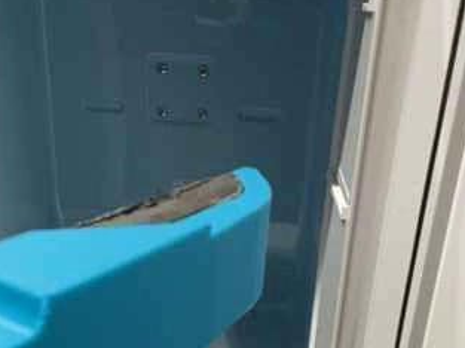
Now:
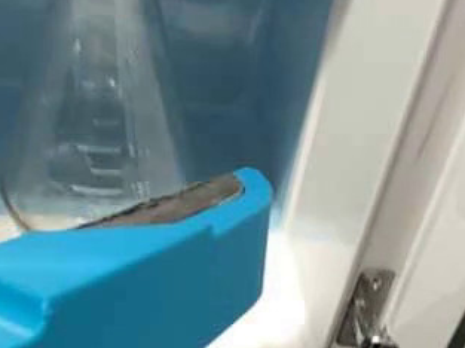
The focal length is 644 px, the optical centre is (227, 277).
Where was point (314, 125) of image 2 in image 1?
[316, 323]
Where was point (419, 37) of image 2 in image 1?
[337, 287]
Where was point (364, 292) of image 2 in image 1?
out of view
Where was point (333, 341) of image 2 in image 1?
out of view
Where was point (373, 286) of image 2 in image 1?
out of view
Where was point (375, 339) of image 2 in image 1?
out of view
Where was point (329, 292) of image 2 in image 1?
out of view
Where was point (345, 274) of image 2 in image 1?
out of view
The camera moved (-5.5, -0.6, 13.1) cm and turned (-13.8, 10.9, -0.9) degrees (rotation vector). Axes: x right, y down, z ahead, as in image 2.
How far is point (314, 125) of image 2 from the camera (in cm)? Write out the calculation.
Same point in image 1: (316, 323)
Lens distortion: small
With the camera's turn undone = (316, 323) rotated by (13.8, -10.9, 0.9) degrees = (193, 167)
Parallax in x = 193 − 314 = -121 px
Pixels from centre = 193 − 227 = -34 px
Depth = (focal length × move right − pixels from centre × move ahead) ÷ parallax = (644 × (-5.5) − (-34) × 13.1) ÷ (-121) = (-3542 − (-445.4)) ÷ (-121) = -3096.6 ÷ (-121) = 25.6 cm
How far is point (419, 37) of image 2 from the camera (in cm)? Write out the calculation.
Same point in image 1: (337, 287)
Lens distortion: small
With the camera's turn undone = (337, 287) rotated by (13.8, -10.9, 0.9) degrees = (215, 131)
Parallax in x = 215 − 419 = -204 px
Pixels from centre = 215 − 227 = -12 px
Depth = (focal length × move right − pixels from centre × move ahead) ÷ parallax = (644 × (-5.5) − (-12) × 13.1) ÷ (-204) = (-3542 − (-157.2)) ÷ (-204) = -3384.8 ÷ (-204) = 16.6 cm
